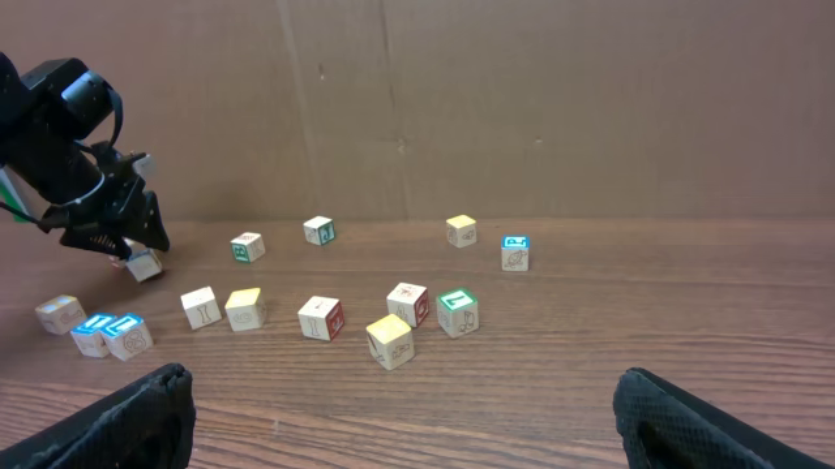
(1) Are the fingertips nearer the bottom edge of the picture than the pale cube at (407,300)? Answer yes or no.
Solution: Yes.
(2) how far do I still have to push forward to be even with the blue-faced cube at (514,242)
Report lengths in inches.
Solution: 14.2
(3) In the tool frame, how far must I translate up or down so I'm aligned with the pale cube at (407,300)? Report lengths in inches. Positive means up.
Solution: -6.1
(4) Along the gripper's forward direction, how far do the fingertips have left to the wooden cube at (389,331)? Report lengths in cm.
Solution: 22.3
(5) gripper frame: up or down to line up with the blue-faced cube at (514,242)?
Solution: down
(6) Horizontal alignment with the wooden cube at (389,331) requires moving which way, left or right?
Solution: left
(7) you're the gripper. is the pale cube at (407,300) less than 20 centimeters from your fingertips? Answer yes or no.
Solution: No.
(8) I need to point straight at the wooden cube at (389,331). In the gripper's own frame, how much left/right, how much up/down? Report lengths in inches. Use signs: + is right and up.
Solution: [-0.9, -6.2]
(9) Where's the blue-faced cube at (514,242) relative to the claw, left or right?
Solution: right
